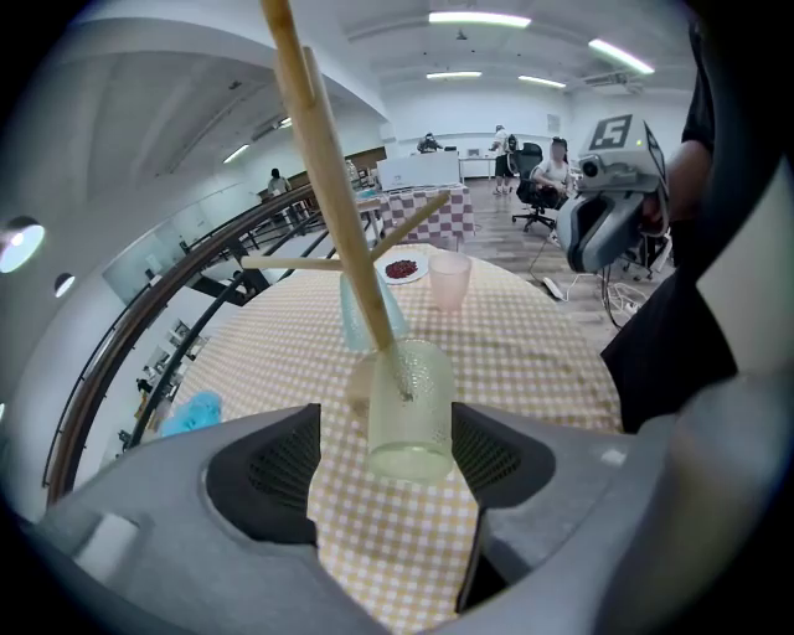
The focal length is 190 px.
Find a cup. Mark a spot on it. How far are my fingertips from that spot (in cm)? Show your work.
Where the fingertips would meet: at (404, 401), depth ≈ 11.0 cm
Cup: at (444, 294), depth ≈ 33.0 cm
Forward = object depth - fingertip depth = 33.0 - 11.0 = 22.0 cm
Right of the fingertips ≈ 8.9 cm
Down from the fingertips ≈ -9.0 cm
Total distance = sqrt(forward^2 + right^2 + down^2) = sqrt(22.0^2 + 8.9^2 + (-9.0)^2) = 25.4 cm
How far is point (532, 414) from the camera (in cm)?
20.4
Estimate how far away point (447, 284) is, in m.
0.309
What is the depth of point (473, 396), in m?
0.246
